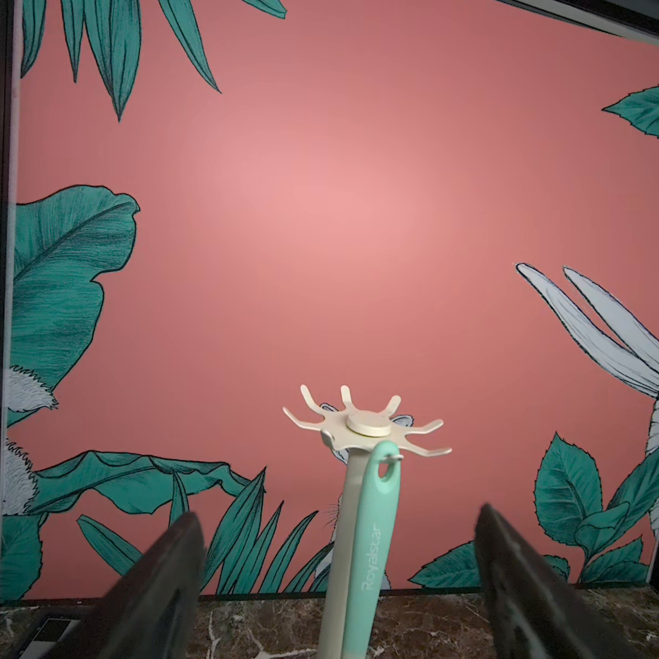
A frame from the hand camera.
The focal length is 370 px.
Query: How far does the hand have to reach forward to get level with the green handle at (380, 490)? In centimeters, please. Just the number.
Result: 6.5
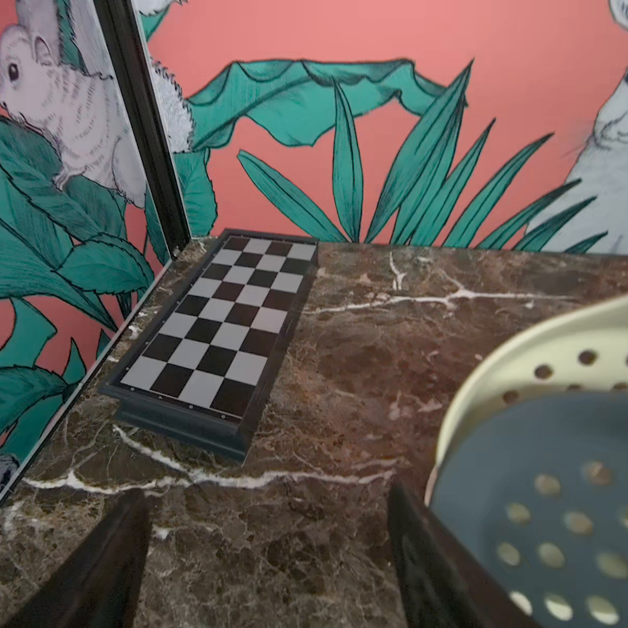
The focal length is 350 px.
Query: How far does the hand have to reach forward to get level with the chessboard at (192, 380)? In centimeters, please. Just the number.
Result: 16.3
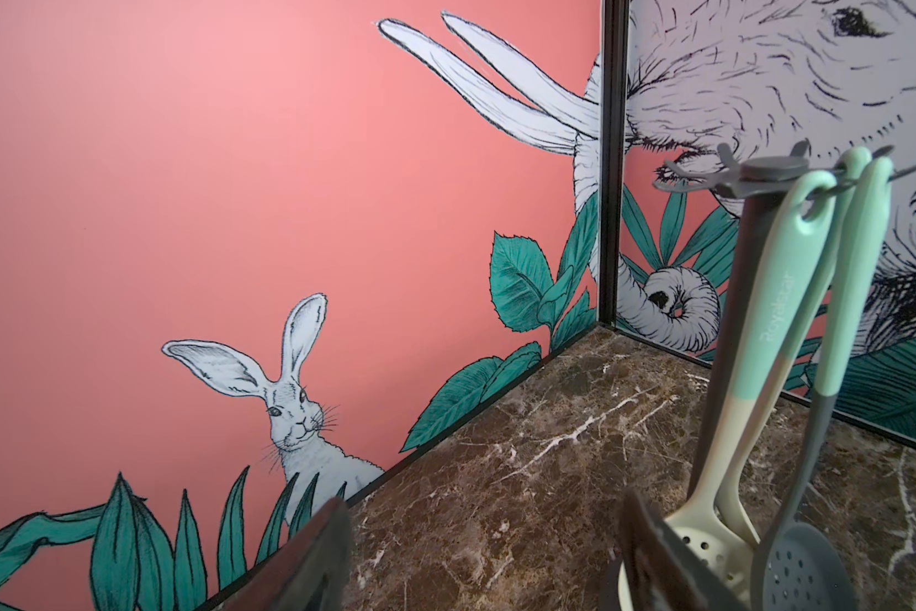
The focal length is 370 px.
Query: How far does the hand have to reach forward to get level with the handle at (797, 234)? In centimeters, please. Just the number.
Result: 8.7
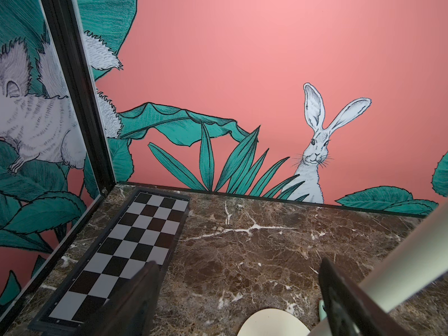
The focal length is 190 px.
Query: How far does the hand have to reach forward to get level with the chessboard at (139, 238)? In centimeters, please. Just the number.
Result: 17.8
